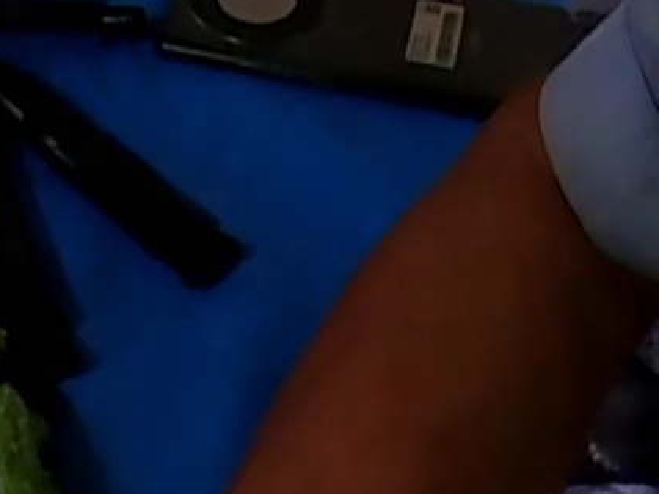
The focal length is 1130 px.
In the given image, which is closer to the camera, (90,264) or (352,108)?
(90,264)

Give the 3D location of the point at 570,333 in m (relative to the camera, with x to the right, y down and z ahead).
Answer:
(0.068, 0.024, 0.324)

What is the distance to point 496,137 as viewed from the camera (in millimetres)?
352

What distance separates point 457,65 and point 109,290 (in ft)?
0.566

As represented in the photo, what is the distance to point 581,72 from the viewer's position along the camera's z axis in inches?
12.86

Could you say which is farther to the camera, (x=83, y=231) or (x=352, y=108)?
(x=352, y=108)

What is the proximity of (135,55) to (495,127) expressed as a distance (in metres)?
0.168

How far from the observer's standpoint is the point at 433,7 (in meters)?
0.477

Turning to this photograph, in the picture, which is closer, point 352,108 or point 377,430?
point 377,430

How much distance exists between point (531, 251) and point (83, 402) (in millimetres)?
143

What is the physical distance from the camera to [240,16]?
465 millimetres

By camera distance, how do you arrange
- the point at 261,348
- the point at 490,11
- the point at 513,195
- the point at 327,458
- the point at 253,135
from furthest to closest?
the point at 490,11, the point at 253,135, the point at 261,348, the point at 513,195, the point at 327,458

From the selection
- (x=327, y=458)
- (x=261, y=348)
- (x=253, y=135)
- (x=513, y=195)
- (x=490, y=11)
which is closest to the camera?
(x=327, y=458)

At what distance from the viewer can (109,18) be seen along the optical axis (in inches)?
17.53

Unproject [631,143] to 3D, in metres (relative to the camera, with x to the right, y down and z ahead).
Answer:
(0.082, -0.028, 0.312)

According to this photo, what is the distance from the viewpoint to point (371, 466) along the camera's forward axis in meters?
0.275

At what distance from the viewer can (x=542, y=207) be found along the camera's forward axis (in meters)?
0.335

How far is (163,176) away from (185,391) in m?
0.090

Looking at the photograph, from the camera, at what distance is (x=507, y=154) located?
13.71 inches

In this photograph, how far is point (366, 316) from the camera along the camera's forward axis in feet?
1.038

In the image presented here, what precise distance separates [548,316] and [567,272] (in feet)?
0.048

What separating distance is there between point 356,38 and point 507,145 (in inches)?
5.41

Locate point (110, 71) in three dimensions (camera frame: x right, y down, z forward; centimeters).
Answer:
(-8.7, -7.0, 44.4)
